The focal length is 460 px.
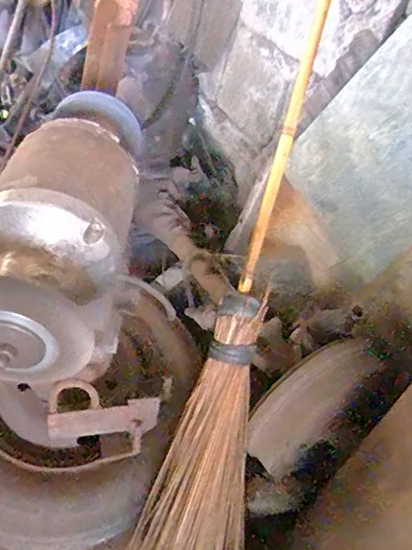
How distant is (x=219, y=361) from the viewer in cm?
70.6

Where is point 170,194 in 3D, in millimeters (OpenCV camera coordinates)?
(-89, -204, 1118)

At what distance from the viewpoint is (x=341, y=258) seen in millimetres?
809

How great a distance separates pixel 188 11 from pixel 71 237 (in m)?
0.663

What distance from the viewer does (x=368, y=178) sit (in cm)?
70.7

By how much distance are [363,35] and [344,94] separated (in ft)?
0.320

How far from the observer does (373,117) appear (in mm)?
658

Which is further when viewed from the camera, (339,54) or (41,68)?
(41,68)

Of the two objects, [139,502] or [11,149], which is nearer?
[139,502]

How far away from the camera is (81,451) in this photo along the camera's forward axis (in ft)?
2.647

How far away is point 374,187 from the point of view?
70.6cm

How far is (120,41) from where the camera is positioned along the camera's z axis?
0.766 metres

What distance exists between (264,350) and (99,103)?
1.547ft

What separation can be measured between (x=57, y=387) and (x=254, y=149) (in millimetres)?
745

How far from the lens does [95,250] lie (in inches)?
18.25

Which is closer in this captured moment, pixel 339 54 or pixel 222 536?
pixel 222 536

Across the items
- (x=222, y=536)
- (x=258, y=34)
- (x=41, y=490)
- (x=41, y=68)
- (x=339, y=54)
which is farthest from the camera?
(x=41, y=68)

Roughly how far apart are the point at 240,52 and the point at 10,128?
746mm

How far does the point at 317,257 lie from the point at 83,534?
0.584 m

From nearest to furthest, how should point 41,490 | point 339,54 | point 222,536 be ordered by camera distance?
point 222,536, point 41,490, point 339,54

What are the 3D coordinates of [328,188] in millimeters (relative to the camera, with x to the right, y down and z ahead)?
(204, -147, 769)

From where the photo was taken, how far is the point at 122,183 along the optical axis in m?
0.533

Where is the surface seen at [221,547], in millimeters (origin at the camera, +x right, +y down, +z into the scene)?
(20, 367, 668)
